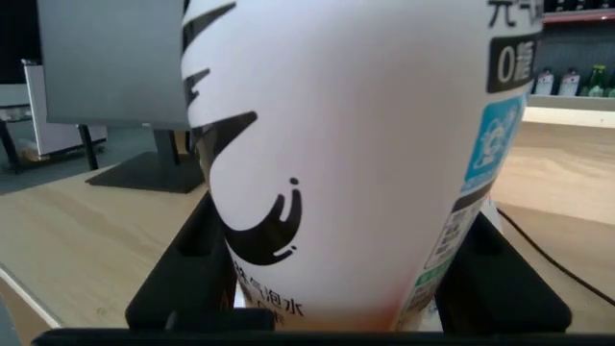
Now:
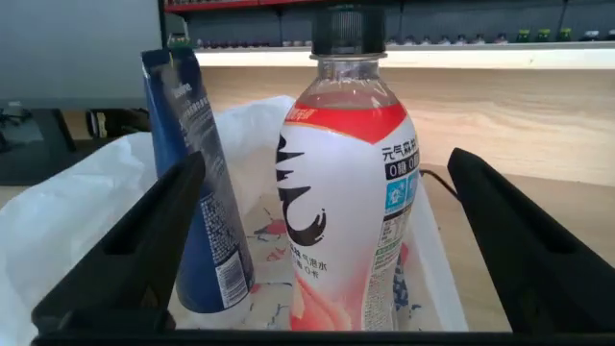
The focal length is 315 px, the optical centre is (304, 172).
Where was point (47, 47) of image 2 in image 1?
[176, 82]
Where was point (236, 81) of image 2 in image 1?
hidden
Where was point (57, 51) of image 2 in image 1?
[183, 85]
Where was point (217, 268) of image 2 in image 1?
hidden
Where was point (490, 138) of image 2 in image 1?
[556, 182]
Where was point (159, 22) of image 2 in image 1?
hidden
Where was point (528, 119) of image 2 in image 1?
[598, 168]
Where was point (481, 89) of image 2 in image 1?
[549, 137]
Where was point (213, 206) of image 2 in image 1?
hidden
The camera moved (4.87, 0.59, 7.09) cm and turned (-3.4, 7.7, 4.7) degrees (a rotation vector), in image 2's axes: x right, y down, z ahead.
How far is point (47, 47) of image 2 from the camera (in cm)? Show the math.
Match in image 1: (176, 82)
Lens distortion: small
Corrected for the turn = (176, 82) rotated by (3.4, -7.7, -4.7) degrees = (112, 68)
Disparity in x = 112 - 47 = 65 px
Pixels from centre = 112 - 304 = -192 px
Depth = (focal length * move right - pixels from centre * move ahead) / disparity = (315 * 4.87 - (-192) * 7.09) / 65 = (1534.05 - (-1361.28)) / 65 = 2895.33 / 65 = 44.5 cm
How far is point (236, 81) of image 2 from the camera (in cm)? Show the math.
Match in image 1: hidden, so can't triangulate
Estimated depth ~ 56.8 cm
